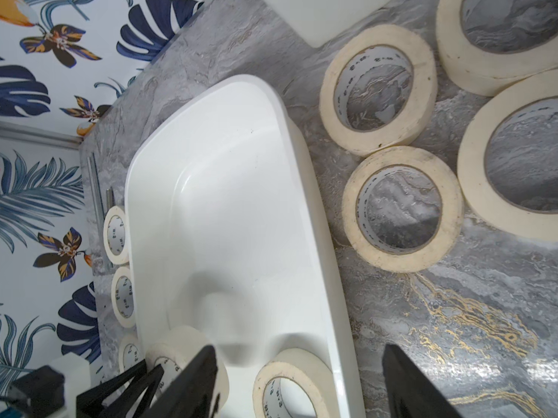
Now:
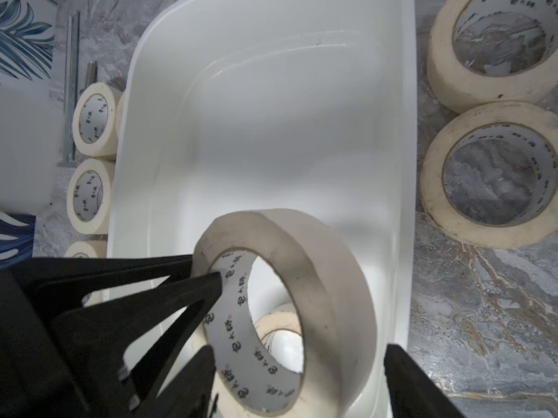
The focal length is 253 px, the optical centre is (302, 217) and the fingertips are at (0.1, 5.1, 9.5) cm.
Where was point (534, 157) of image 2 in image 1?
[429, 182]
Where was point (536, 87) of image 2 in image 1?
[403, 131]
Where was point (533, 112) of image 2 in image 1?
[407, 152]
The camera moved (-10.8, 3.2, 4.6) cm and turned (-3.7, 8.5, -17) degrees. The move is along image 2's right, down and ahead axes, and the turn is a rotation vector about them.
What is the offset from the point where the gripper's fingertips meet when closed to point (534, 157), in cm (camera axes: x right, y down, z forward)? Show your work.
Match in image 1: (429, 182)
Lens distortion: small
With the camera's turn undone = (429, 182) rotated by (3.7, -8.5, 17) degrees = (393, 199)
Shift in x = 393 - 534 = -141 px
Pixels from centre = 393 - 302 = 91 px
Depth = (focal length × move right - pixels from centre × move ahead) / shift = (253 × (-10.8) - 91 × 4.6) / (-141) = (-2732.4 - 418.6) / (-141) = -3151 / (-141) = 22.3 cm
Right of the camera ≈ 20.6 cm
Down from the camera ≈ -4.9 cm
Offset = (right, down, depth) - fingertips = (20.6, -4.9, 22.3) - (0.1, 5.1, 9.5) = (20.5, -10.0, 12.8) cm
Between the fingers? no
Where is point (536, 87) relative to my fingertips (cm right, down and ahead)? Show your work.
Match in image 1: (403, 131)
Lens distortion: small
With the camera's turn undone = (403, 131) rotated by (3.7, -8.5, 17) degrees = (386, 145)
Shift in x = 386 - 536 = -150 px
Pixels from centre = 386 - 302 = 84 px
Depth = (focal length × move right - pixels from centre × move ahead) / shift = (253 × (-10.8) - 84 × 4.6) / (-150) = (-2732.4 - 386.4) / (-150) = -3118.8 / (-150) = 20.8 cm
Right of the camera ≈ 19.3 cm
Down from the camera ≈ -10.0 cm
Offset = (right, down, depth) - fingertips = (19.3, -10.0, 20.8) - (0.1, 5.1, 9.5) = (19.2, -15.1, 11.3) cm
Between the fingers? no
